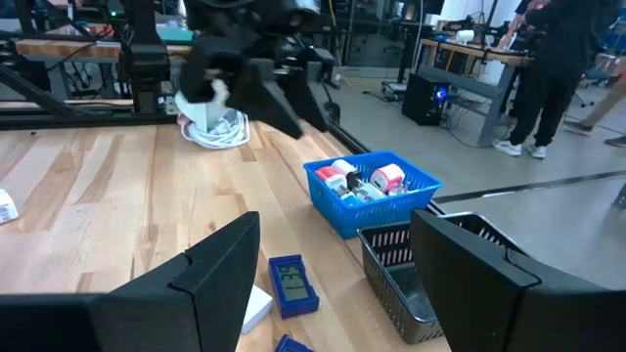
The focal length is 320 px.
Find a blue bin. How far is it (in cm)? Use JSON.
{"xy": [387, 210], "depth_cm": 38.2}
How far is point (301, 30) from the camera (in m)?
0.33
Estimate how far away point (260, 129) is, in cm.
70.0
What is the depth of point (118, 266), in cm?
32.1
